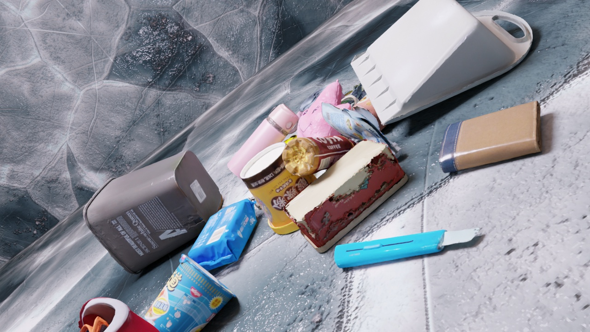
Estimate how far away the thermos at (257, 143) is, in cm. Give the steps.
Edges: (292, 111), (231, 172)
True size across the line of sight ≈ 20.4 cm
Size in the image = √((292 - 231)² + (172 - 111)²) = 86 px
Focal length ≈ 420 px
Depth = focal length · true size / size in the image = 420 · 20.4 / 86 = 99.6 cm
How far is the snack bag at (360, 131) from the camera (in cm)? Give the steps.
Edges: (325, 121), (399, 148)
True size across the line of sight ≈ 13.2 cm
Size in the image = √((399 - 325)² + (148 - 121)²) = 79 px
Depth = focal length · true size / size in the image = 420 · 13.2 / 79 = 70.2 cm
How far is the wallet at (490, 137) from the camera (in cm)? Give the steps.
Edges: (440, 150), (540, 126)
True size across the line of sight ≈ 12.9 cm
Size in the image = √((540 - 440)² + (150 - 126)²) = 103 px
Depth = focal length · true size / size in the image = 420 · 12.9 / 103 = 52.6 cm
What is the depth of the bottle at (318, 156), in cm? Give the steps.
Edges: (283, 149), (354, 145)
True size across the line of sight ≈ 11.4 cm
Size in the image = √((354 - 283)² + (149 - 145)²) = 71 px
Depth = focal length · true size / size in the image = 420 · 11.4 / 71 = 67.4 cm
